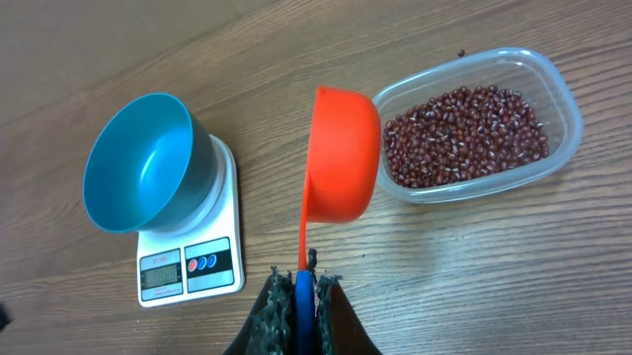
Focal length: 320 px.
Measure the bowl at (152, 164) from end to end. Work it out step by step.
Actual size ≈ 16.5 cm
Endpoints: (94, 222), (197, 120)
Size in pixels = sqrt((197 - 94)^2 + (222 - 120)^2) = 145 px
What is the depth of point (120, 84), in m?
0.611
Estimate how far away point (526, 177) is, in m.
0.238
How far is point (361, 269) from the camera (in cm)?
33.0
